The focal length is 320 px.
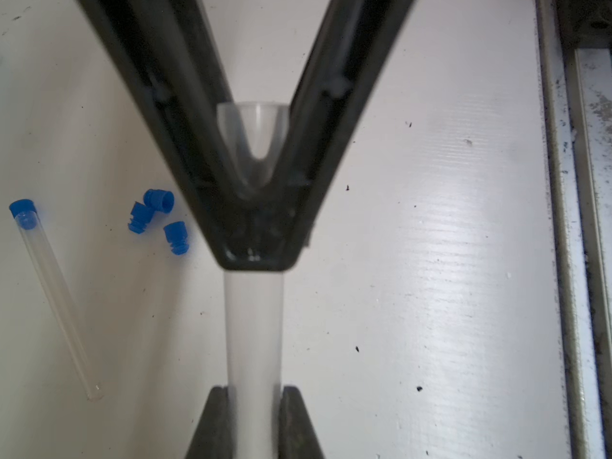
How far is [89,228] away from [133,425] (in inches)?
5.51

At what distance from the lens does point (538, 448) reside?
0.205 metres

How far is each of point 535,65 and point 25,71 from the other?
444 millimetres

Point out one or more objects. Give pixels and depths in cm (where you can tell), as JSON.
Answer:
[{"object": "white table", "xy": [419, 283], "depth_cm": 22.7}, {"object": "clear test tube", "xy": [253, 328]}]

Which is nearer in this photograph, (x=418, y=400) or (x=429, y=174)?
(x=418, y=400)

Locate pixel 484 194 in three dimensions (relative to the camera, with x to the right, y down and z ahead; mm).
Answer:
(119, -23, 242)

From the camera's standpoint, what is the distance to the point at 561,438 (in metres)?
0.207

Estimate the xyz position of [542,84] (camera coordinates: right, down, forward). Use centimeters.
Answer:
(17.0, -10.0, 26.4)

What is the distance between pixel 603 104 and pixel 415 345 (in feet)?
0.679

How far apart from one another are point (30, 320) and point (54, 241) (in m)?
0.058

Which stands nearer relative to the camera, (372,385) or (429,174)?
(372,385)

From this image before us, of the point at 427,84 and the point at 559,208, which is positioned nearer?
the point at 559,208

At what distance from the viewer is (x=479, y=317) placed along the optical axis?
22.2 centimetres

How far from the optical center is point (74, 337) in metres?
0.213

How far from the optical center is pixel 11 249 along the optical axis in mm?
229

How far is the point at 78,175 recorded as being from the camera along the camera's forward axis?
24.5 centimetres

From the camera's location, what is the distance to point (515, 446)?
0.205m

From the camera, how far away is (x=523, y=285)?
0.227 m
